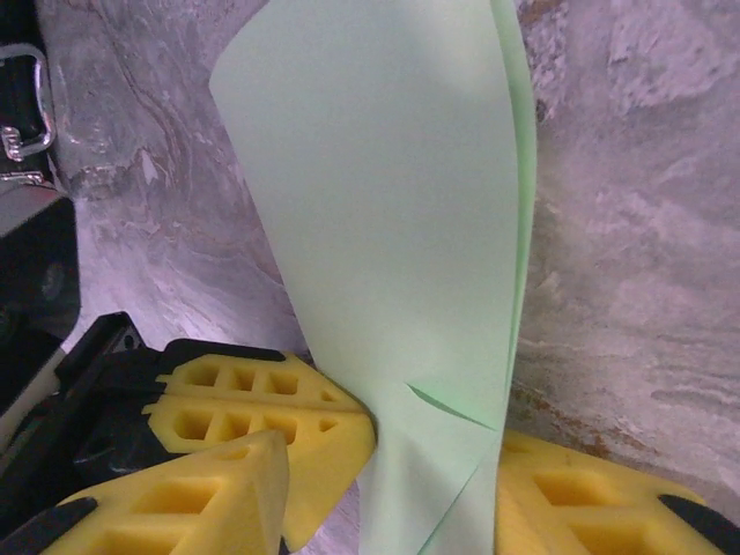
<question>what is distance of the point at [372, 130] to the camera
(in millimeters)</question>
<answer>106 millimeters</answer>
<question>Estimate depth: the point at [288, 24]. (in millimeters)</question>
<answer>119 millimeters</answer>
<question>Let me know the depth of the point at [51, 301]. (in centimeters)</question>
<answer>11.7 centimeters</answer>
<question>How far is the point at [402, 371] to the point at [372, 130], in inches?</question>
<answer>2.5 inches</answer>
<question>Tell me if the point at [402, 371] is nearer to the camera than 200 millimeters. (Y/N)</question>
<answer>Y</answer>
